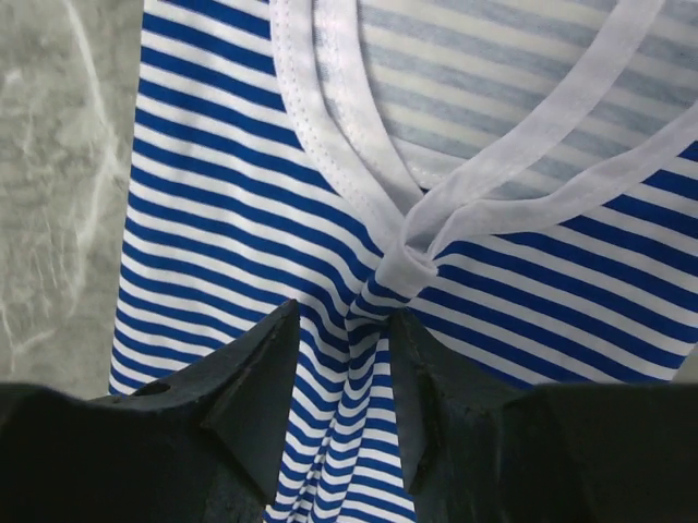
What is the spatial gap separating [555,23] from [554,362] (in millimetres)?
99

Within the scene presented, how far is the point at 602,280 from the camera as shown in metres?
0.128

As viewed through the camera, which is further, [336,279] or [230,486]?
[336,279]

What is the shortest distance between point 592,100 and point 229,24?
10.2cm

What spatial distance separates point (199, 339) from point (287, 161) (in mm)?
79

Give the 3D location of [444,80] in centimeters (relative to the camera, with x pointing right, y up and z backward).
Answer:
(2.4, 5.0, -11.8)

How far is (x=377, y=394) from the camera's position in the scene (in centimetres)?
15.4

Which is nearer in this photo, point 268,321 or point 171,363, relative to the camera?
point 268,321

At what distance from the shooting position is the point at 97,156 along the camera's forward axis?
0.158 metres

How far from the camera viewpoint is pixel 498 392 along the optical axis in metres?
0.073

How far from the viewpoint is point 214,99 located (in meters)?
0.129

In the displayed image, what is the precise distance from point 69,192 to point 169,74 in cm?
7.3

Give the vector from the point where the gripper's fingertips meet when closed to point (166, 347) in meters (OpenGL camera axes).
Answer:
(-0.069, -0.016, -0.017)

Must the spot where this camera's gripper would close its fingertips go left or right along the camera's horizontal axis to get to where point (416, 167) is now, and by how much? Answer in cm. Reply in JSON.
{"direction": "right", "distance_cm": 2.3}

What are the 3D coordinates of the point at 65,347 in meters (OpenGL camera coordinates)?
(-0.132, -0.040, -0.191)

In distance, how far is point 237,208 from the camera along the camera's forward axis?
0.143 metres

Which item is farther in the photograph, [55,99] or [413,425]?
[55,99]

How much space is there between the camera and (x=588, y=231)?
12.4 centimetres

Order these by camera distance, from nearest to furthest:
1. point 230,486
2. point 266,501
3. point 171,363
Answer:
point 230,486
point 266,501
point 171,363

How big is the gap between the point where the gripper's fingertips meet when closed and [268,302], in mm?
27

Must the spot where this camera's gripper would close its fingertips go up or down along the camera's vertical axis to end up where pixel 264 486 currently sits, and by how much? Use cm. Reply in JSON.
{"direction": "down", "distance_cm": 3.5}

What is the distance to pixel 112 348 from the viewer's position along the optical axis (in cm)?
17.0

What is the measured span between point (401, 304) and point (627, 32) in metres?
0.094

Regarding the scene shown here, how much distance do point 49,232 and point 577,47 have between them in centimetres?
19.9

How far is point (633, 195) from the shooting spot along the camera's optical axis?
119 mm

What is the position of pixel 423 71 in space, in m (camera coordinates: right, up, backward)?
(0.018, 0.052, -0.118)

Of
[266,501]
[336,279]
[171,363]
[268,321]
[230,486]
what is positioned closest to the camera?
[230,486]
